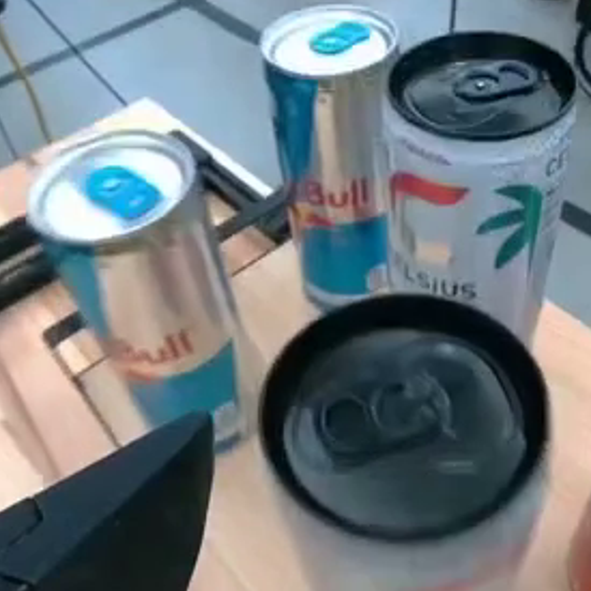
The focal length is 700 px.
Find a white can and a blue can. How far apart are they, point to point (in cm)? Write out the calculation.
White can: at (482, 84), depth ≈ 19.7 cm
Blue can: at (119, 218), depth ≈ 20.5 cm
Gap in the image plane ≈ 11.2 cm
Depth gap = 20.5 − 19.7 = 0.8 cm
Distance = √(gap in the image plane² + depth gap²) = √(11.2² + 0.8²) = 11.2 cm
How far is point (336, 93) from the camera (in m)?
0.25
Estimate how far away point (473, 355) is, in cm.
13.7
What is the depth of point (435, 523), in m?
0.12
